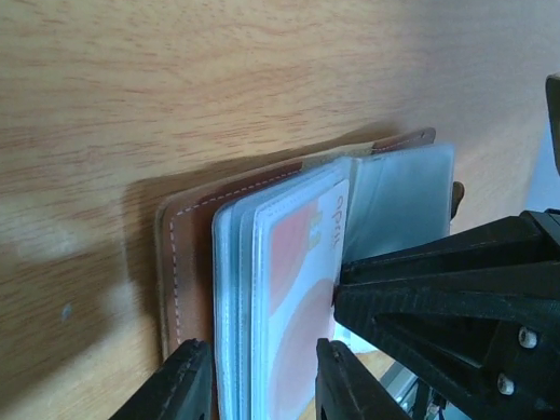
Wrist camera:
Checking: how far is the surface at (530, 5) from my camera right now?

33 cm.

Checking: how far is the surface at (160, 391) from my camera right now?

7 cm.

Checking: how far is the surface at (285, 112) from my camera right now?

13 cm.

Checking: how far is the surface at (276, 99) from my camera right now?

12 cm.

